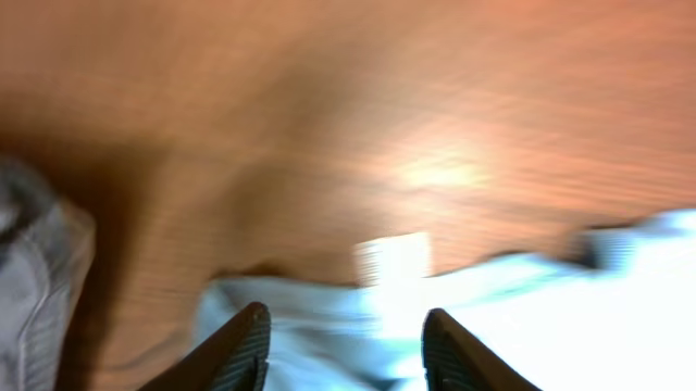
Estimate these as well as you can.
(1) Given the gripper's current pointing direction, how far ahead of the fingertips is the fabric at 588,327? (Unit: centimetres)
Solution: roughly 6.3 cm
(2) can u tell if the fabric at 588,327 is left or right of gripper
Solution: right
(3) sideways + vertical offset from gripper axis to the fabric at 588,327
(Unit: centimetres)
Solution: 12.5 cm right, 6.8 cm down
